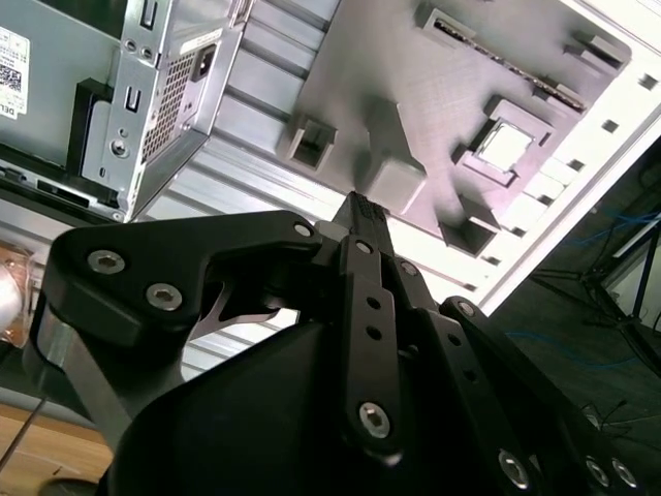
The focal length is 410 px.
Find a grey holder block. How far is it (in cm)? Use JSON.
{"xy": [471, 237], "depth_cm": 38.6}
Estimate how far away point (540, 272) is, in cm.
139.9
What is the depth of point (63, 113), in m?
0.201
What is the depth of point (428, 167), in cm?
36.9
